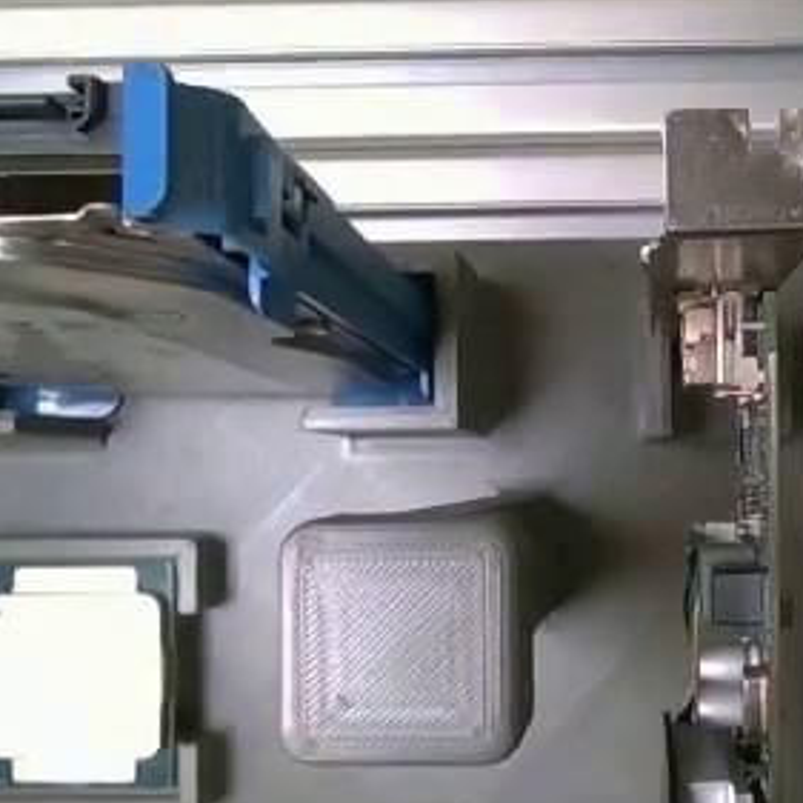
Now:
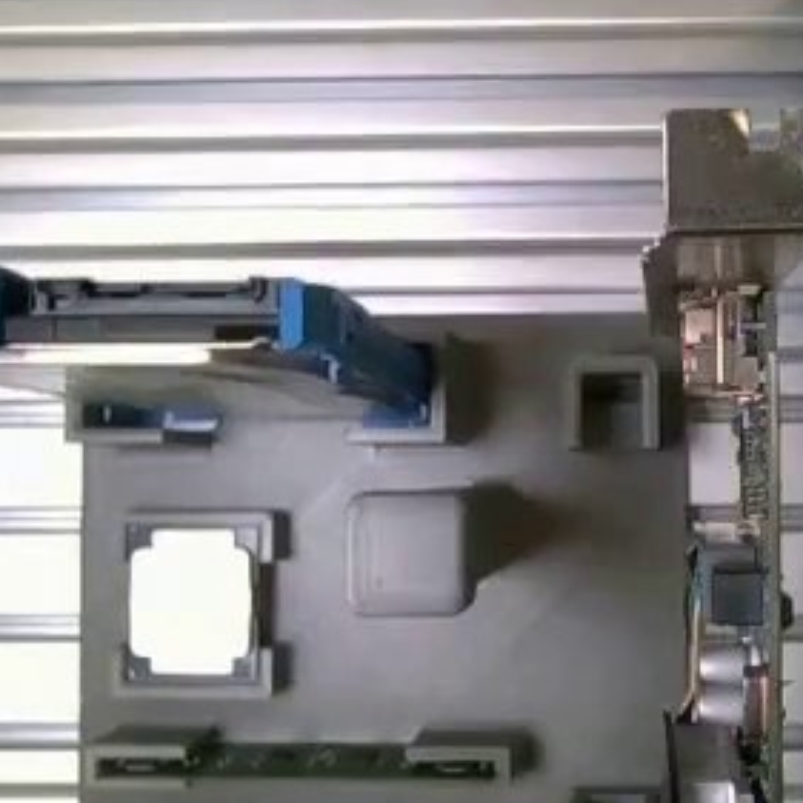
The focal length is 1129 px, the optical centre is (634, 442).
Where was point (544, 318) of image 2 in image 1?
[600, 246]
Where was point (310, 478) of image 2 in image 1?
[252, 486]
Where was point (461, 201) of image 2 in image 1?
[475, 78]
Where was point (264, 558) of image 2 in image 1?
[183, 607]
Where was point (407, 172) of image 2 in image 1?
[395, 36]
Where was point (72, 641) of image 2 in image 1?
out of view
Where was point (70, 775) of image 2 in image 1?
out of view
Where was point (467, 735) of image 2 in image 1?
out of view
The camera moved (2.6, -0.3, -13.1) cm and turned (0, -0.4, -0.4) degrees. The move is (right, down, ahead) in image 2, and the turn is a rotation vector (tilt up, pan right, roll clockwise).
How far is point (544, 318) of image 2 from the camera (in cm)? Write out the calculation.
Same point in image 1: (600, 246)
Lens distortion: small
With the camera's turn undone = (600, 246) rotated by (0, 0.4, 0.4) degrees = (609, 246)
Disparity in y = 246 - 318 = -72 px
Pixels from centre = 246 - 442 = -196 px
Depth = (focal length · move down - pixels from centre · move ahead) / disparity = (1129 · (-0.3) - (-196) · (-13.1)) / (-72) = (-338.7 - 2567.6) / (-72) = -2906.3 / (-72) = 40.4 cm
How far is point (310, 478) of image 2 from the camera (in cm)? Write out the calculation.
Same point in image 1: (252, 486)
Lens distortion: small
With the camera's turn undone = (252, 486) rotated by (0, 0.4, 0.4) degrees = (260, 483)
Disparity in x = 260 - 310 = -50 px
Pixels from centre = 260 - 634 = -374 px
Depth = (focal length · move right - pixels from centre · move ahead) / disparity = (1129 · 2.6 - (-374) · (-13.1)) / (-50) = (2935.4 - 4899.4) / (-50) = -1964 / (-50) = 39.3 cm
